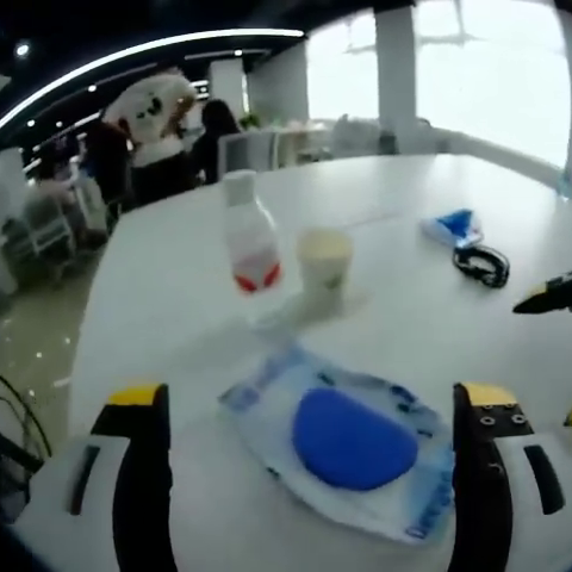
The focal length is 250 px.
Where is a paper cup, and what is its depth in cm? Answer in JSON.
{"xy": [324, 249], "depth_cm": 27.8}
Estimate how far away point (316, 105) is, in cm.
355.1
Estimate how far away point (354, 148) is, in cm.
229.5
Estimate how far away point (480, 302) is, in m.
0.298
